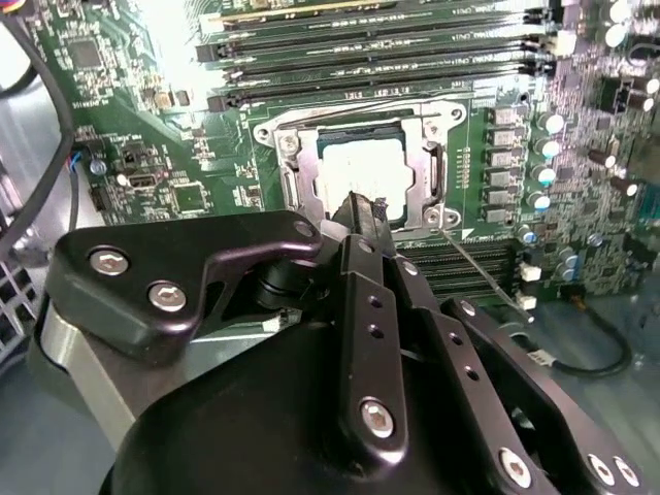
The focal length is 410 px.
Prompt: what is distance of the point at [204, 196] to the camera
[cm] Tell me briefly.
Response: In this image, the depth of the point at [204, 196] is roughly 21.6 centimetres.

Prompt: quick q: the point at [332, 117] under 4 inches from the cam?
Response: No.

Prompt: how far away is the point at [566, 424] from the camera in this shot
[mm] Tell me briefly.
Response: The z-distance from the camera to the point at [566, 424] is 86 millimetres.

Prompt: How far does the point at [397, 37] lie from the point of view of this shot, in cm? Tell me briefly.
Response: The distance from the camera to the point at [397, 37] is 17.8 centimetres.

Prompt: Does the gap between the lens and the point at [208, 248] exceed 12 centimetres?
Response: No.

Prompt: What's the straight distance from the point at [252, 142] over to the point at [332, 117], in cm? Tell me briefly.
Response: Taking depth into account, the point at [252, 142] and the point at [332, 117] are 4.2 centimetres apart.

